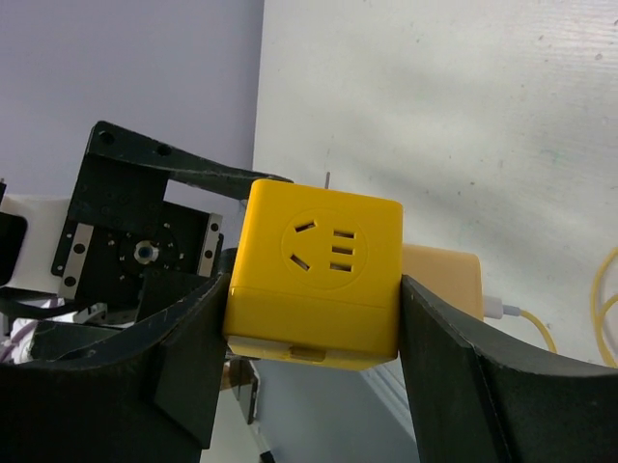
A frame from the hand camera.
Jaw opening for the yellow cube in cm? 5.6
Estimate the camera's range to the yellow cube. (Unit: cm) 12.5
